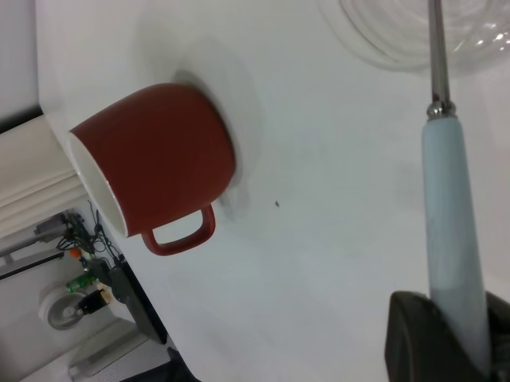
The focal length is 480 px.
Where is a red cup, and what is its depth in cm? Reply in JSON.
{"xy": [153, 159], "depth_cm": 30.0}
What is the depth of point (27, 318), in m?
2.778
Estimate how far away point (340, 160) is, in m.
0.245
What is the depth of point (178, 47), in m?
0.333
